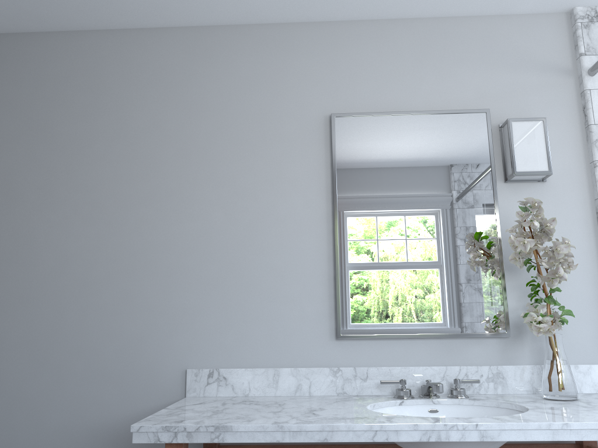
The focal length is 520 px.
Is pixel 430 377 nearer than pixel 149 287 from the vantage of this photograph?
Yes

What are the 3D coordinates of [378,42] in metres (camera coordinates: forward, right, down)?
(2.38, 0.36, -0.84)

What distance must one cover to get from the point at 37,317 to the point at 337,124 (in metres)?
1.53

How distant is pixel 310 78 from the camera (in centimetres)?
236

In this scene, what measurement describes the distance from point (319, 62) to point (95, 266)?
4.43 feet

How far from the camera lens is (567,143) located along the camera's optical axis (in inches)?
88.6

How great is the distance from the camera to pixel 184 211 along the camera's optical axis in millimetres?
2263

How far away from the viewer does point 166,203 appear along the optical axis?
2275 millimetres

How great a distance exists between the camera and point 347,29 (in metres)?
2.40

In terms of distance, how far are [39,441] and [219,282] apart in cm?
96

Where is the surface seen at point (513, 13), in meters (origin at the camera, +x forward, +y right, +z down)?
(2.38, 0.99, -0.97)

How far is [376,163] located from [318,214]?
1.10 feet

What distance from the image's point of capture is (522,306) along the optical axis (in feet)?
6.97

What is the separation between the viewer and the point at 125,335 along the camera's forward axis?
2.17 m

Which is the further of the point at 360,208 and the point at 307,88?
the point at 307,88

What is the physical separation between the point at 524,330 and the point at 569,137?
2.84 ft

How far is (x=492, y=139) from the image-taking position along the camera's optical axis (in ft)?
7.34

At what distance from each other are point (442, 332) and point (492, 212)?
547mm

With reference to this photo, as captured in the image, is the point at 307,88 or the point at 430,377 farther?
the point at 307,88

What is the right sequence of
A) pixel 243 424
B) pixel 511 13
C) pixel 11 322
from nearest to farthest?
1. pixel 243 424
2. pixel 11 322
3. pixel 511 13

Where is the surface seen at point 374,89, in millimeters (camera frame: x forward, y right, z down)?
(2339, 342, -608)

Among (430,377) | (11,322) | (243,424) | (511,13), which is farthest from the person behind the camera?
(511,13)

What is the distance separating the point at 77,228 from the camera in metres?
2.27
